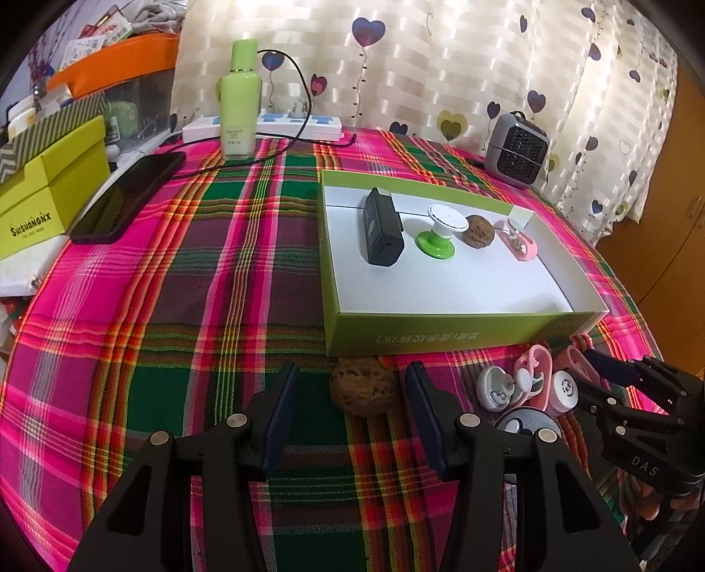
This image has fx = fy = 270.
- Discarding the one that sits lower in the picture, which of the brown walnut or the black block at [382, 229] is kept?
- The black block
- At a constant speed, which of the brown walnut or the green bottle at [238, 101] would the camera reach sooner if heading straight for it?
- The brown walnut
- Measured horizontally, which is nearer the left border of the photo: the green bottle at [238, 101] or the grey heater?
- The green bottle
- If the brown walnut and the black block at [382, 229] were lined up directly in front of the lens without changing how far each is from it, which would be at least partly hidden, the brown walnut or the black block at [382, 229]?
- The black block
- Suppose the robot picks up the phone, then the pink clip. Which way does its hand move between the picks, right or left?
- Right
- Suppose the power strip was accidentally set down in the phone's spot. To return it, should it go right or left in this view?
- Right
